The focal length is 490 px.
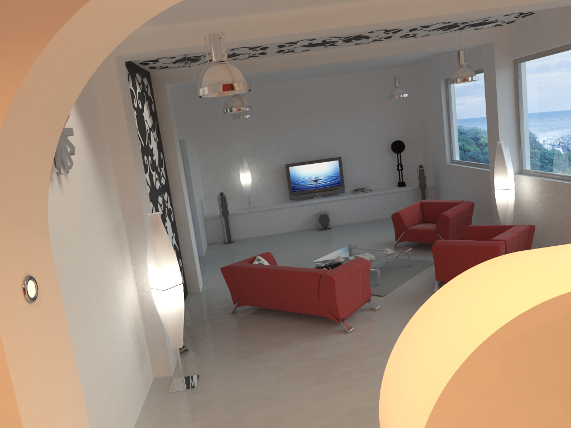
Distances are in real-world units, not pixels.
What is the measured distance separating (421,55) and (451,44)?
2447 millimetres

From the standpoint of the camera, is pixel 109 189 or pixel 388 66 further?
pixel 388 66

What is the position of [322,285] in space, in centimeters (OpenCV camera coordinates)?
(43, 83, 571)

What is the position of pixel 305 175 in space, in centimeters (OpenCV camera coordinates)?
(49, -92, 1191)

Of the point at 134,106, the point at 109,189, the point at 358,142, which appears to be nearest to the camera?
the point at 109,189

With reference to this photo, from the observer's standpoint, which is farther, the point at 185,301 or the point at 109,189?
the point at 185,301

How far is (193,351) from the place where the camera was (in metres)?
5.79

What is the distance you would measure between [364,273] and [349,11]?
10.0 ft

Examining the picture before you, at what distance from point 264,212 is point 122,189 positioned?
6.80 meters

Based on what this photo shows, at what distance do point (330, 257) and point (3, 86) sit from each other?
6747mm

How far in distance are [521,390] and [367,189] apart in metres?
10.4

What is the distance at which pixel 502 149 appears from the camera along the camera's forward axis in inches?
296

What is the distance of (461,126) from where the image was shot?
1008 cm

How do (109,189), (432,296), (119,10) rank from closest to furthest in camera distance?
(119,10)
(432,296)
(109,189)

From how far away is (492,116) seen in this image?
8.05 meters

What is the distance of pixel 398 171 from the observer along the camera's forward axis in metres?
12.3

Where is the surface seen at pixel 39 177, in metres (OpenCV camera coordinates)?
(-0.95, -0.14, 1.92)

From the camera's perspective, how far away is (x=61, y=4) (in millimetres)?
1462

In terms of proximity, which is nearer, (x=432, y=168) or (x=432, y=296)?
(x=432, y=296)

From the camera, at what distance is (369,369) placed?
4.83 meters

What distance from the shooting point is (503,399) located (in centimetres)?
177

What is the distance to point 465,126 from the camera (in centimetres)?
990

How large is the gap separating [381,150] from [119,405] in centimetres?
944
